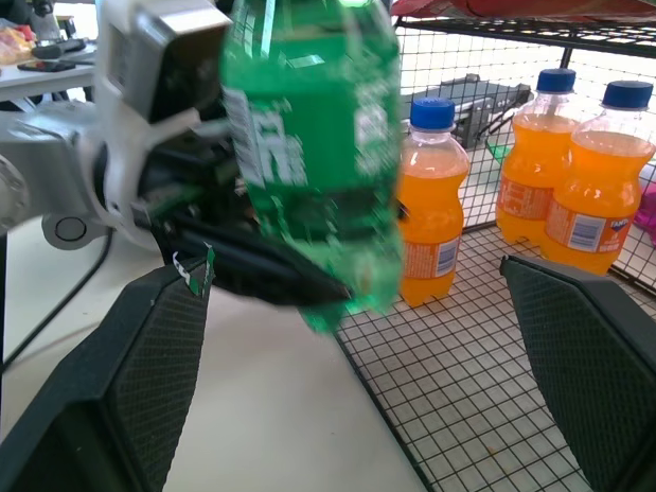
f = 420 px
Q: I need to know which is nearer the camera, the surface at (394, 260) or the surface at (317, 474).
A: Of the surface at (394, 260) and the surface at (317, 474), the camera is closer to the surface at (394, 260).
Q: camera to the surface at (397, 124) distance pls
(in centimeters)
A: The camera is separated from the surface at (397, 124) by 15.1cm.
Q: Can you estimate how far the surface at (51, 117) is from the surface at (397, 124)? (in centimeters)
A: The distance of the surface at (397, 124) from the surface at (51, 117) is about 19.0cm.
Q: Work out which of the surface at (567, 391) and the surface at (384, 17) is closer to the camera.
A: Of the surface at (567, 391) and the surface at (384, 17), the camera is closer to the surface at (567, 391).
Q: Answer this for the image: the surface at (51, 117) closer to the camera than the surface at (427, 419)?
A: Yes.
Q: Distance of the surface at (427, 419) relative to the surface at (394, 260)? (in centimeters)
A: The actual distance between the surface at (394, 260) and the surface at (427, 419) is close to 14.0cm.
Q: Tell me the distance between the surface at (384, 17) and the surface at (317, 474). (in centimeters)
A: Taking depth into account, the surface at (384, 17) and the surface at (317, 474) are 22.6cm apart.
